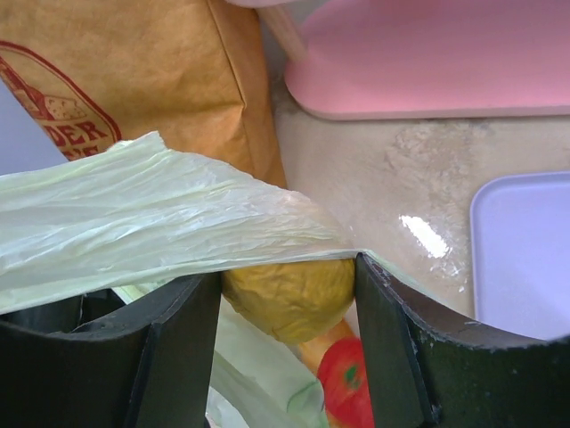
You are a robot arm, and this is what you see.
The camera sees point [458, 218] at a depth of 13.0 inches.
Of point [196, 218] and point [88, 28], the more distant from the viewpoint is point [88, 28].
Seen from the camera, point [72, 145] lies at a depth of 13.8 inches.
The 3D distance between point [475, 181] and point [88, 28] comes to 14.0 inches.
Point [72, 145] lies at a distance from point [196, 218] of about 11.9 inches.
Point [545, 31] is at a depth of 12.5 inches.
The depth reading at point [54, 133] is 13.3 inches.
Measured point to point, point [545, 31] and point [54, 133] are 18.6 inches apart.
